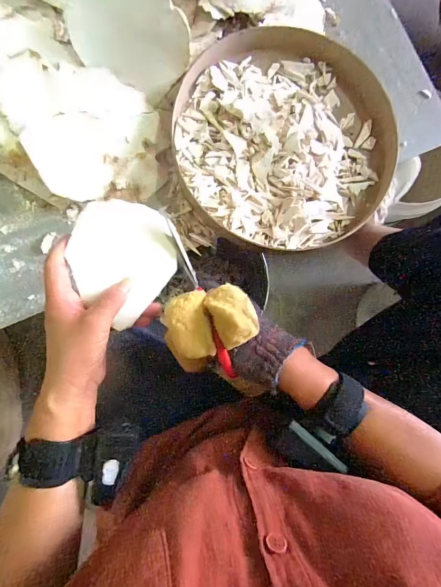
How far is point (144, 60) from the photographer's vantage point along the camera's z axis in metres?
0.40

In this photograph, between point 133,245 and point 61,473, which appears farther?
point 133,245

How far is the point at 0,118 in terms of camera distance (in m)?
0.36

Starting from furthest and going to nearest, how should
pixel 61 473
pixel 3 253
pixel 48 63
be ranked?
pixel 3 253 → pixel 48 63 → pixel 61 473

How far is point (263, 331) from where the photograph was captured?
11.89 inches

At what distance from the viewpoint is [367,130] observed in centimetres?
45.4

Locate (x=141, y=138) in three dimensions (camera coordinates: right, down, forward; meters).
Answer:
(-0.105, -0.206, 0.414)

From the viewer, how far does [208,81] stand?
1.413ft

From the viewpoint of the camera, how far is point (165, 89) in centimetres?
41.1

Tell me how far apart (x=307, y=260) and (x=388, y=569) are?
0.79m

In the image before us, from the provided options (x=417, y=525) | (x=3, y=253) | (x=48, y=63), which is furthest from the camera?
(x=3, y=253)

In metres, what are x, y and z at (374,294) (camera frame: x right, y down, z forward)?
(0.384, 0.002, 0.777)

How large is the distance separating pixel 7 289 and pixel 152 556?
364mm

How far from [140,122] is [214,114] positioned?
0.10 m

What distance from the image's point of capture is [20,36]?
1.189ft

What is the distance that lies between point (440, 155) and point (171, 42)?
69.2 cm

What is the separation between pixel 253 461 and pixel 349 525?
9.9 centimetres

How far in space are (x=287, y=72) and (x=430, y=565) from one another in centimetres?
54.0

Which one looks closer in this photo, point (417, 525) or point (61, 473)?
point (417, 525)

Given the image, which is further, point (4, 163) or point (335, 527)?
point (4, 163)

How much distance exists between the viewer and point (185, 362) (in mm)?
354

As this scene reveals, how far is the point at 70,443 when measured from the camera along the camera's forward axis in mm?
268

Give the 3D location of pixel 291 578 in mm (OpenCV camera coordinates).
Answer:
(40, 162, 177)
